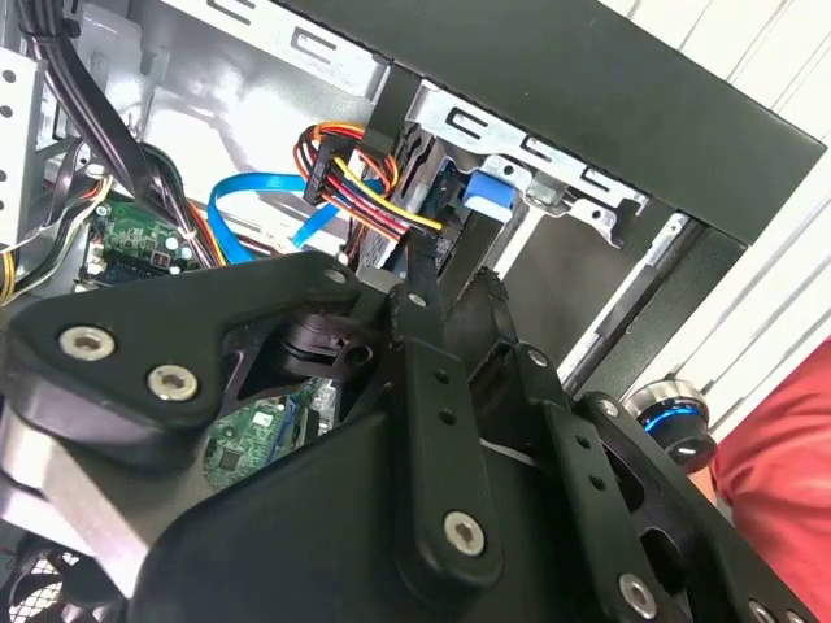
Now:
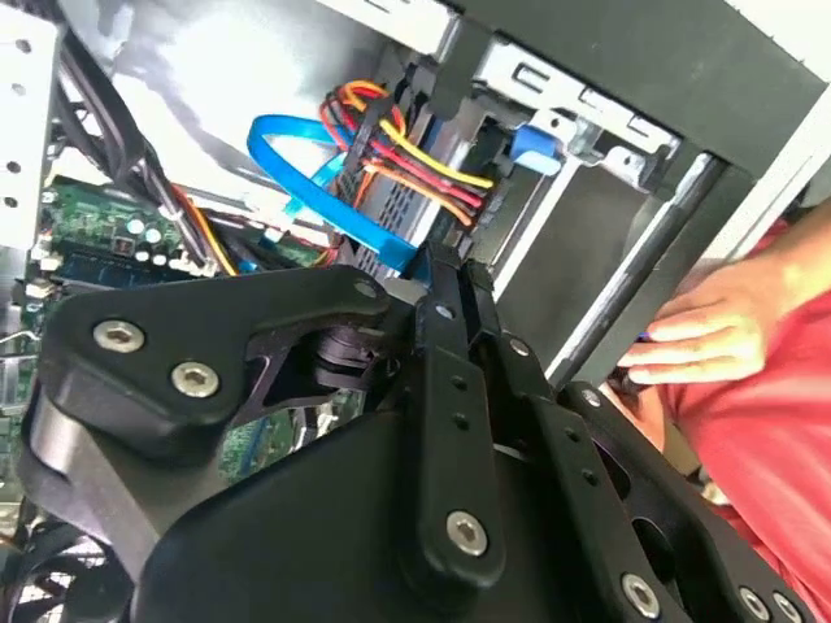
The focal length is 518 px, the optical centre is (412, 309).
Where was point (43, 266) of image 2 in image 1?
[89, 270]
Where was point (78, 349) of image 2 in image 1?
on the gripper
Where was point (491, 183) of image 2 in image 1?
[440, 225]
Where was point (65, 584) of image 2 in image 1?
[71, 565]
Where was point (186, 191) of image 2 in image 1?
[220, 217]
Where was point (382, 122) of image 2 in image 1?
[336, 159]
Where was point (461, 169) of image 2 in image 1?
[418, 212]
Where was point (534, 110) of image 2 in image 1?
[483, 156]
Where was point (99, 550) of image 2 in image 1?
hidden
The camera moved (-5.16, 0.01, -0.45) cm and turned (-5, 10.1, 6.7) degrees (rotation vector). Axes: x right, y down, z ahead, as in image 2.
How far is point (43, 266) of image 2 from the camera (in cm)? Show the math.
Same point in image 1: (89, 270)
Lens distortion: small
With the camera's turn undone = (89, 270) rotated by (5, -10.1, -6.7) degrees = (-64, 265)
Parallax in x = -64 - 43 = -107 px
Pixels from centre = -64 - 412 = -476 px
Depth = (focal length * move right - pixels from centre * move ahead) / parallax = (518 * (-5.16) - (-476) * (-0.45)) / (-107) = (-2672.88 - 214.2) / (-107) = -2887.08 / (-107) = 27.0 cm
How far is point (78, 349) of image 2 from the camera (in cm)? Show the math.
Same point in image 1: it moves with the camera, so can't triangulate
Estimated depth ~ 6.4 cm
